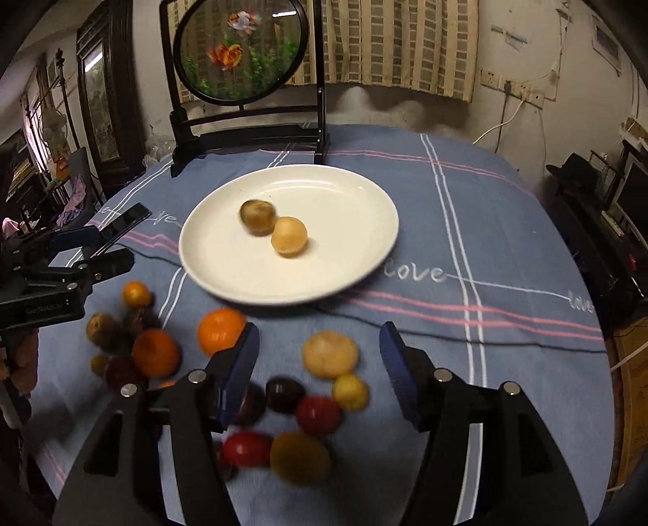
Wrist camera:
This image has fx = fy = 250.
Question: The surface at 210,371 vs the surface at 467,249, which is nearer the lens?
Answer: The surface at 210,371, by the look of it.

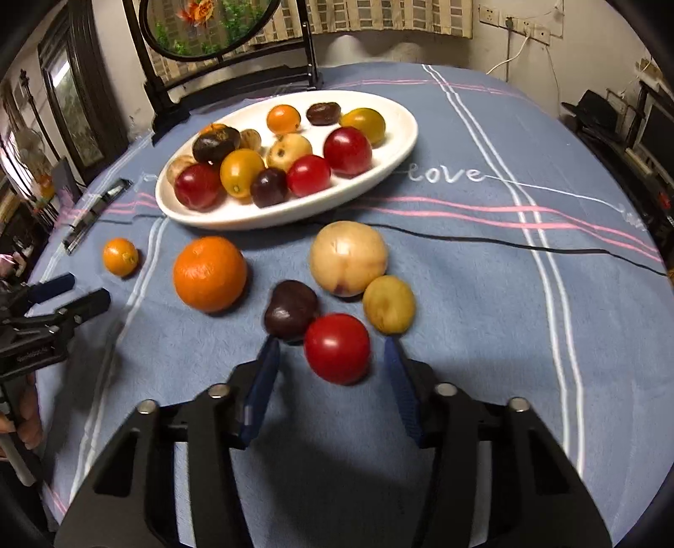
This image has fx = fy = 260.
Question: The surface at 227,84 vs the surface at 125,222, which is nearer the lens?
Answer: The surface at 125,222, by the look of it.

